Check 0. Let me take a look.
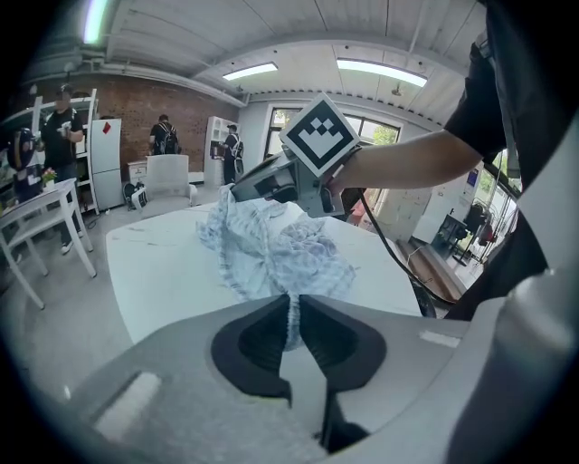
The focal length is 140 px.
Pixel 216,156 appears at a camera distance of 329 centimetres.
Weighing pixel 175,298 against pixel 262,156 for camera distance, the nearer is pixel 175,298.
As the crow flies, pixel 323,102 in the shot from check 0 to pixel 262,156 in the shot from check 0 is 445 centimetres.
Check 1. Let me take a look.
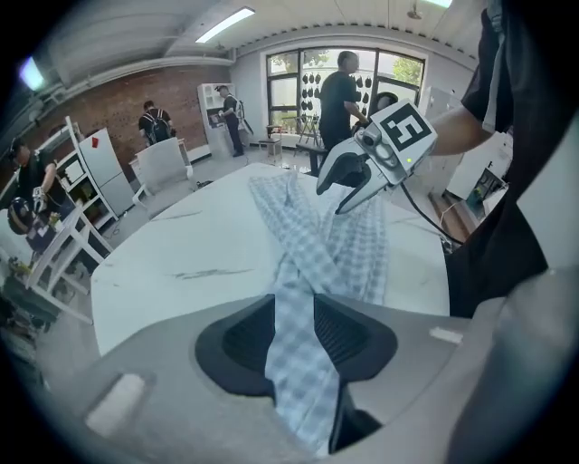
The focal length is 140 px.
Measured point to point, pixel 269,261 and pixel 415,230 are 36 centimetres apart.
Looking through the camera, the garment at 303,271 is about 20 centimetres away.
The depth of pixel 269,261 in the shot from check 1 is 22 centimetres.
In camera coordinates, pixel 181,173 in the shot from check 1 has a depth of 111 centimetres.
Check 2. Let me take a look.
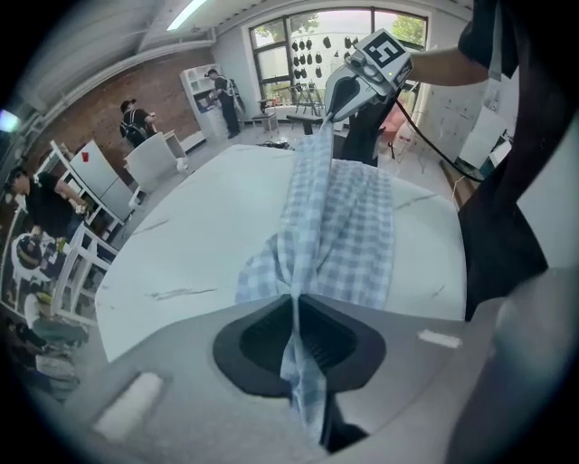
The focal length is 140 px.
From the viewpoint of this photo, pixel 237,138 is 262 centimetres away.
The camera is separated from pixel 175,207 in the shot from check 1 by 33 centimetres.
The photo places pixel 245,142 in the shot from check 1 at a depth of 350 centimetres.
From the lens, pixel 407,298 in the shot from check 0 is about 24 centimetres away.
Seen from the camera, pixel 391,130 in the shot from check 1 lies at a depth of 14 centimetres.
